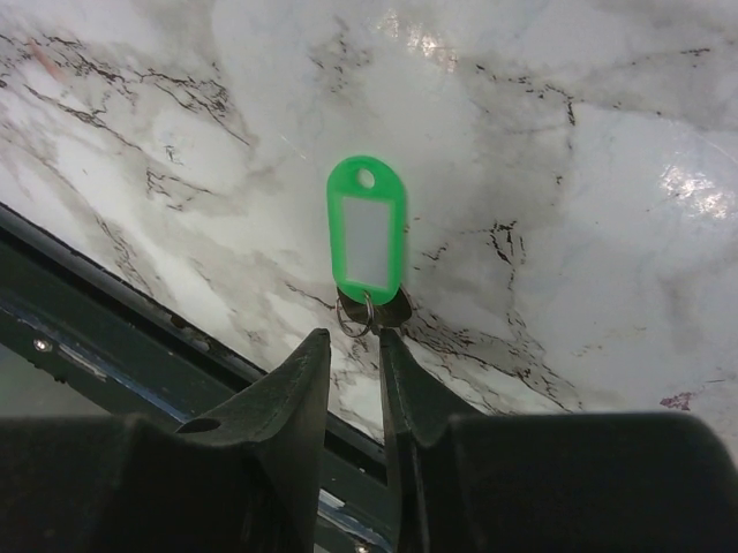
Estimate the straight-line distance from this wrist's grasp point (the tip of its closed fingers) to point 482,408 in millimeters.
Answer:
55

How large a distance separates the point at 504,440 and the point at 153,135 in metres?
0.150

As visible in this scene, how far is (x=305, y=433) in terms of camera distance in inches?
4.19

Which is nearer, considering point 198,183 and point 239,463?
point 239,463

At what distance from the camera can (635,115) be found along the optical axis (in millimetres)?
90

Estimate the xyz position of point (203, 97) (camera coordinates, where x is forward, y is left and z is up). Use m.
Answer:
(0.129, 0.048, 0.052)

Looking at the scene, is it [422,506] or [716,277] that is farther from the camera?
[716,277]

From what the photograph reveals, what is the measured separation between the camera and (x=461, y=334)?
0.145m

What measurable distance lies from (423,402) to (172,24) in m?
0.115

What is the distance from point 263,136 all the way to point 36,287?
0.205 m

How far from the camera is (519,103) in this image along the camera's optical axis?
97 mm

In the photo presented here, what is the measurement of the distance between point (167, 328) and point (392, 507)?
152 mm

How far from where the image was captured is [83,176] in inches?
6.81

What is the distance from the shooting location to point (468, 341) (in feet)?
0.477

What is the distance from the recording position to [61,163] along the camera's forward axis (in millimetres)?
173

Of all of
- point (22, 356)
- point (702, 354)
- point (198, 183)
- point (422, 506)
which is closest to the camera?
point (422, 506)

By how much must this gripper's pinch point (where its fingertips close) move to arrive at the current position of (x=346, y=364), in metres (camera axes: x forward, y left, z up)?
(0.029, 0.004, -0.014)

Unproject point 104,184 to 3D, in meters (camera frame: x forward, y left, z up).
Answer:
(0.171, 0.102, 0.036)

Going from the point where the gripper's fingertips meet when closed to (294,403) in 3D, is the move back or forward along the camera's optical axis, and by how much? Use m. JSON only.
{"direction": "back", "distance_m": 0.058}

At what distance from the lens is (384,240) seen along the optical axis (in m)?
0.134

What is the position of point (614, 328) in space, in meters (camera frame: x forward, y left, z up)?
(0.122, -0.065, -0.014)

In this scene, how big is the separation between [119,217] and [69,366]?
17.3 centimetres

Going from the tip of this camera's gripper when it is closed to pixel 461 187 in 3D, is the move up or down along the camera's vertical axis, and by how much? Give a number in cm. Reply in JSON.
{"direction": "up", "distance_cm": 4.3}

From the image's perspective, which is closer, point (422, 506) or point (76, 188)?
point (422, 506)

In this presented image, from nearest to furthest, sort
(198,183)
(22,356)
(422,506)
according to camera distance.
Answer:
1. (422,506)
2. (198,183)
3. (22,356)

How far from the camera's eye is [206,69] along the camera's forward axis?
0.123 metres
